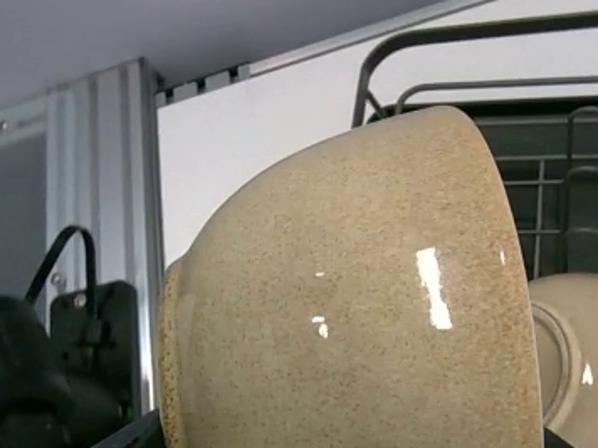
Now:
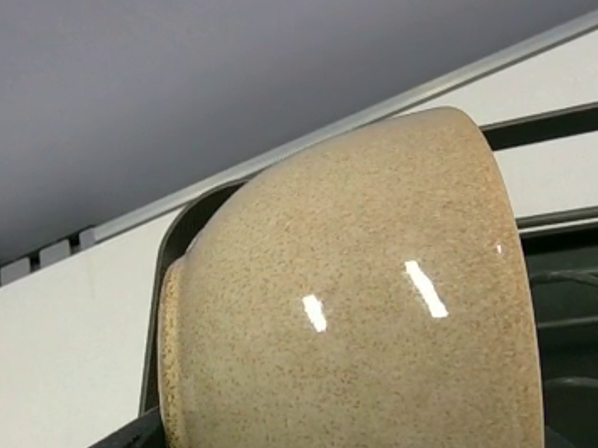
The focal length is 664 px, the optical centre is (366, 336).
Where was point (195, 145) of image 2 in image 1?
[335, 6]
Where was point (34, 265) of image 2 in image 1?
[200, 89]
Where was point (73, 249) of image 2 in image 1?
[232, 79]
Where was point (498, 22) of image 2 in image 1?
out of view
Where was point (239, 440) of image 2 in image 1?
moved
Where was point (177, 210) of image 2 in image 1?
[315, 58]
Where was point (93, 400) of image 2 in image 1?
hidden
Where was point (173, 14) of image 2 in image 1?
out of view
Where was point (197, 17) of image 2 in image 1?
out of view
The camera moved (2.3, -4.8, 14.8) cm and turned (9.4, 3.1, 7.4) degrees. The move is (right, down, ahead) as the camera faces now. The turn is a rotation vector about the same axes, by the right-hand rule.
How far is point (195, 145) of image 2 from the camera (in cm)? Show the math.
Same point in image 1: (335, 6)
Lens distortion: small
Without the rotation = (335, 6) rotated by (-9.4, -3.1, -7.4) degrees = (269, 139)
Shift in x = 269 − 195 = 74 px
Pixels from centre = 269 − 366 = -97 px
Depth = (focal length × move right − pixels from centre × move ahead) ÷ shift = (664 × 2.3 − (-97) × 14.8) ÷ 74 = (1527.2 − (-1435.6)) ÷ 74 = 2962.8 ÷ 74 = 40.0 cm
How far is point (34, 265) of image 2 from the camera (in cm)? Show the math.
Same point in image 1: (200, 89)
Lens distortion: small
Without the rotation = (200, 89) rotated by (-9.4, -3.1, -7.4) degrees = (146, 228)
Shift in x = 146 − 34 = 112 px
Pixels from centre = 146 − 366 = -220 px
Depth = (focal length × move right − pixels from centre × move ahead) ÷ shift = (664 × 2.3 − (-220) × 14.8) ÷ 112 = (1527.2 − (-3256)) ÷ 112 = 4783.2 ÷ 112 = 42.7 cm
